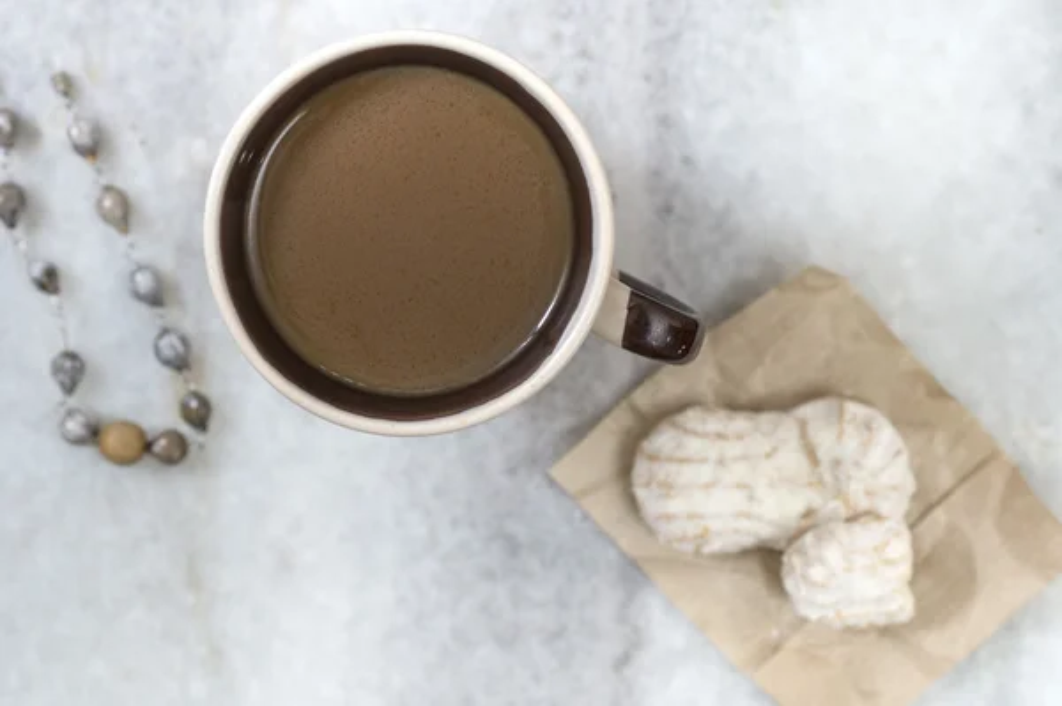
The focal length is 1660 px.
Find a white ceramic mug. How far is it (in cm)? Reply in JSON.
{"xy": [561, 329], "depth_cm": 36.3}
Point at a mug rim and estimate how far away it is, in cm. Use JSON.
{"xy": [597, 232], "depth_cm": 35.1}
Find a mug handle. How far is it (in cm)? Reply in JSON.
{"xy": [648, 321], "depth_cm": 35.3}
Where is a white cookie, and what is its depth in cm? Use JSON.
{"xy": [767, 473], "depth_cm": 41.1}
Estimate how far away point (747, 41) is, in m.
0.428
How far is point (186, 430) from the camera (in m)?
0.428
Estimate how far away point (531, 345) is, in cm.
36.8
